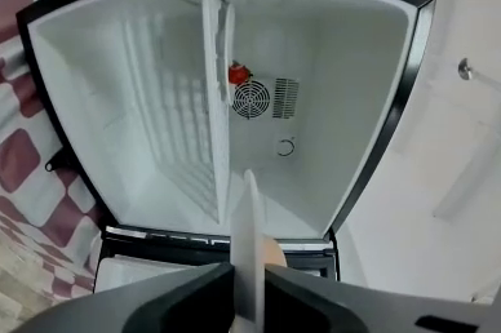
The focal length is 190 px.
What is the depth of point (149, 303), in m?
0.059
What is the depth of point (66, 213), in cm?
26.4
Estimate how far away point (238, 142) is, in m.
0.455
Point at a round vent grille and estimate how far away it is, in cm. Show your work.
Pixel: (249, 97)
Edge pixels: (237, 113), (265, 85)
Span in the image = √((265 − 237)² + (113 − 85)²) = 40 px
Actual span ≈ 8.1 cm
Depth = focal length × actual span / span in the image = 190 × 8.1 / 40 = 38.5 cm
